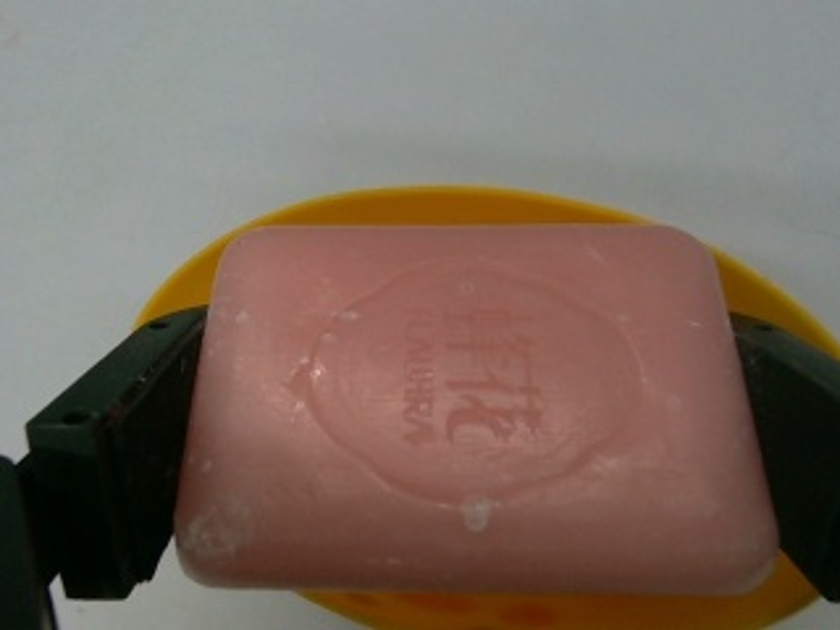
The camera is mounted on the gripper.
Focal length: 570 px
Tell me if the pink soap bar at column 471, row 429 would slide into a 1 inch opening without touching the sides. True or false?
False

longest dimension the pink soap bar at column 471, row 429
close to 2.8 inches

How far away does the pink soap bar at column 471, row 429 sit from the point where this was shot?
It's roughly 2.8 inches from the lens.

